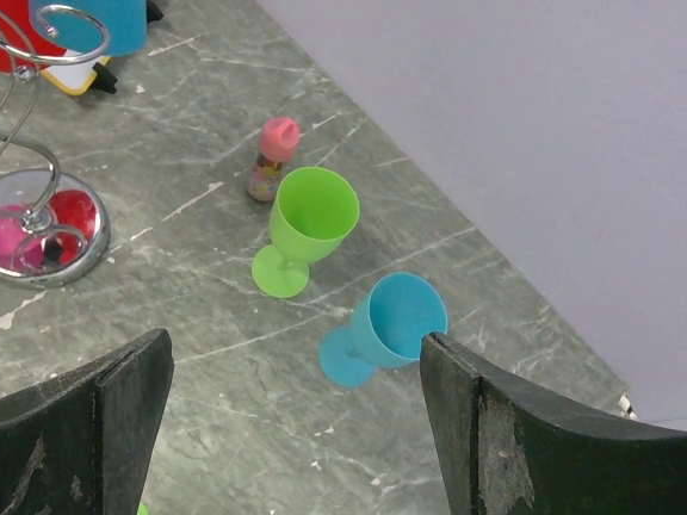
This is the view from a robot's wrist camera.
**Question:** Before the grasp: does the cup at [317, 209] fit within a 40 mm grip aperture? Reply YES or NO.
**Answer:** NO

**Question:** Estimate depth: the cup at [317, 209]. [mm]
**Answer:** 505 mm

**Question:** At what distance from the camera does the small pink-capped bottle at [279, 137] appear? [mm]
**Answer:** 515 mm

